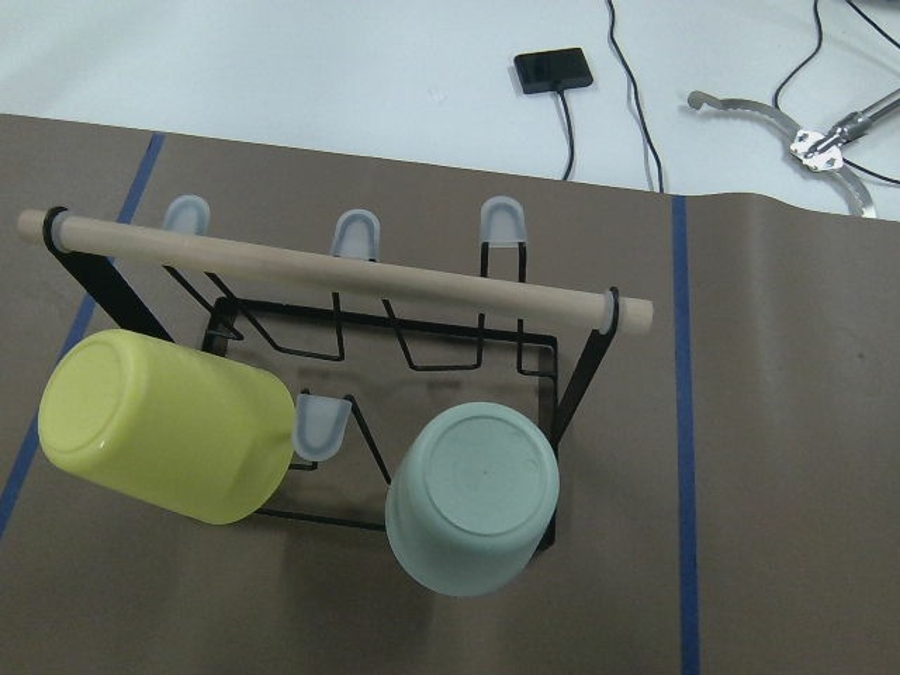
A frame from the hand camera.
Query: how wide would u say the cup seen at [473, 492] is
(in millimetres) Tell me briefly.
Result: 61 millimeters wide.
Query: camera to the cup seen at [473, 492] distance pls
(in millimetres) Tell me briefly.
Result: Approximately 243 millimeters.
